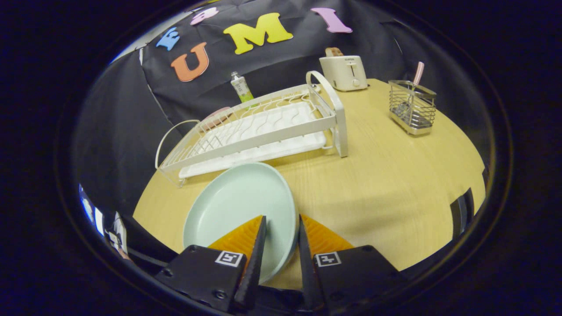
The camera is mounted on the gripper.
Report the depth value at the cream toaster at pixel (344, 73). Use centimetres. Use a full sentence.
The distance between the lens and the cream toaster at pixel (344, 73) is 36.6 cm.
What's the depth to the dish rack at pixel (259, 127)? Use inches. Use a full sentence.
The dish rack at pixel (259, 127) sits 14.9 in from the camera.
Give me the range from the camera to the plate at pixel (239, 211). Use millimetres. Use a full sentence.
The plate at pixel (239, 211) sits 186 mm from the camera.
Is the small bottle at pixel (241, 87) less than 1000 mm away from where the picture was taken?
yes
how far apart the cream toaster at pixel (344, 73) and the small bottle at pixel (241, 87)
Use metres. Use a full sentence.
Between the cream toaster at pixel (344, 73) and the small bottle at pixel (241, 87), the distance is 0.414 m.
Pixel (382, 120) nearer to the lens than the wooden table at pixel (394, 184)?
no
